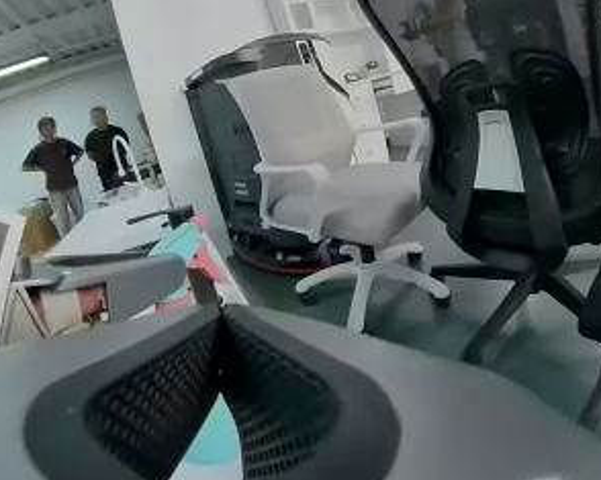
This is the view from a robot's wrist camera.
[request] Estimate how far from the lens the point at 362,321 is. Answer in millimeters. Use a full sentence.
[reply] The point at 362,321 is at a depth of 1042 mm.
[request] Looking at this photo, what's the depth of the point at 403,135, in millimeters? Use a full sentence.
[reply] From the look of it, the point at 403,135 is 2442 mm from the camera.
[request] Looking at this photo, what's the depth of the point at 313,101, in millimeters? Use a full sentence.
[reply] The z-distance from the camera to the point at 313,101 is 1102 mm.
